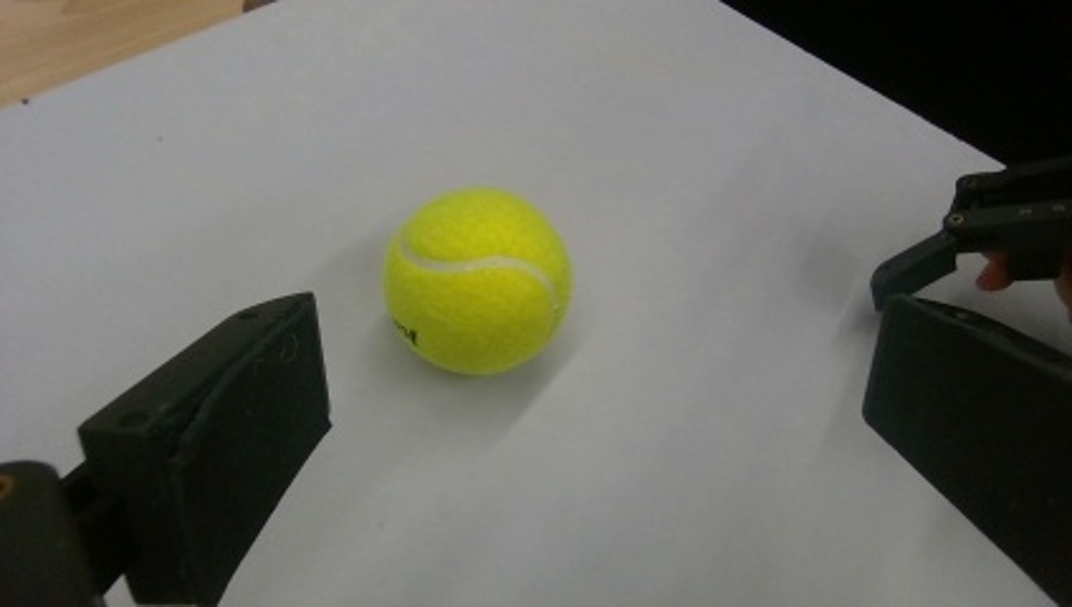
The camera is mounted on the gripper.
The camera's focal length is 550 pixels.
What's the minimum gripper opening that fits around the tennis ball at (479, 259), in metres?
Approx. 0.061 m
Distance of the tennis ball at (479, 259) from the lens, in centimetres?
Approx. 16.8 cm
